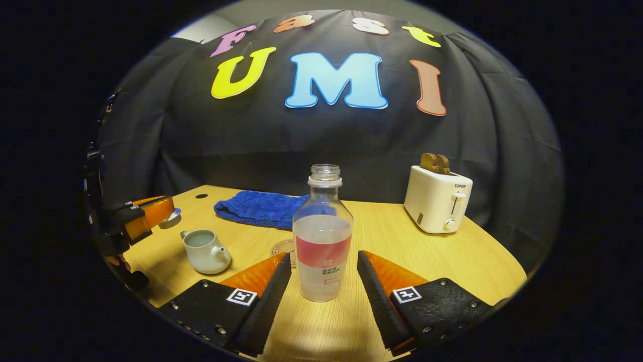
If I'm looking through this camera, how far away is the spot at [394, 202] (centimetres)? 51.4 centimetres.
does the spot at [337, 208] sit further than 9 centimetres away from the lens Yes.
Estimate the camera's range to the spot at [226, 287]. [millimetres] 63 millimetres.
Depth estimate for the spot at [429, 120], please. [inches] 16.4 inches.
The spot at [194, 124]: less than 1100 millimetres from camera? Yes.
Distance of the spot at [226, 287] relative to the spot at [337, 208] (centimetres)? 10.5 centimetres.
